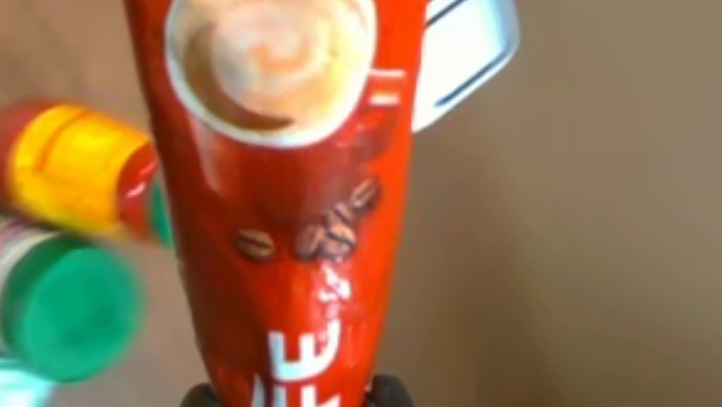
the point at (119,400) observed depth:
19.7 inches
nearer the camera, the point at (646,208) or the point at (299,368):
The point at (299,368)
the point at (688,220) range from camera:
28.4 inches
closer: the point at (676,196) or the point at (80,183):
The point at (80,183)
